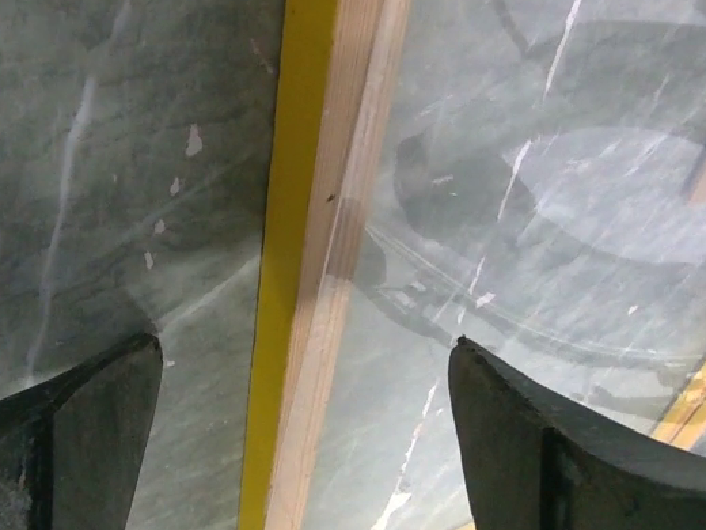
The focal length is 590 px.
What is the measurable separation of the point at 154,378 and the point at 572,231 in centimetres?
15.6

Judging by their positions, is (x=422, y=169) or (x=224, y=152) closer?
(x=224, y=152)

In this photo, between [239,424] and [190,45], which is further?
[239,424]

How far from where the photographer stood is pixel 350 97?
131mm

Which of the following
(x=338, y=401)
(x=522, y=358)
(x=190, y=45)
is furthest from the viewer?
(x=522, y=358)

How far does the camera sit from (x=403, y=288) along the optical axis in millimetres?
188

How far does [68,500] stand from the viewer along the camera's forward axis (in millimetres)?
94

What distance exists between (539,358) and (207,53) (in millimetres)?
209

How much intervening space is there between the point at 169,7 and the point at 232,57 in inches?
0.62

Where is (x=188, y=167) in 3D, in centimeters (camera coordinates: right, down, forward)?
(-3.6, -2.1, 12.6)

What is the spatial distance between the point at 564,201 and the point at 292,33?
0.401ft

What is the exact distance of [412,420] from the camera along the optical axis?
24.2 cm

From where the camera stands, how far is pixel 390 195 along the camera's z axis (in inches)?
6.34

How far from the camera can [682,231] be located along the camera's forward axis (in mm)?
264

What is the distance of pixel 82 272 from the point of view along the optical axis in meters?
0.127

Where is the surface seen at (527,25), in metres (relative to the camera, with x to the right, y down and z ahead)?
(0.044, -0.060, 0.151)

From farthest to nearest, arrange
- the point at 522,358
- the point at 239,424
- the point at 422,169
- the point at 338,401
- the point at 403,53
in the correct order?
the point at 522,358, the point at 338,401, the point at 239,424, the point at 422,169, the point at 403,53

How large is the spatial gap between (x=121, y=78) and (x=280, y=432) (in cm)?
12.2

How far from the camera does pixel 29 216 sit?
0.114 meters

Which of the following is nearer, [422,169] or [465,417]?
[465,417]

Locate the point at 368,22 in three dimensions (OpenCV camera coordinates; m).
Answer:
(0.003, -0.050, 0.123)

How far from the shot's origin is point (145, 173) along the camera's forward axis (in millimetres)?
122

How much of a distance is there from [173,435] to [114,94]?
0.106 m
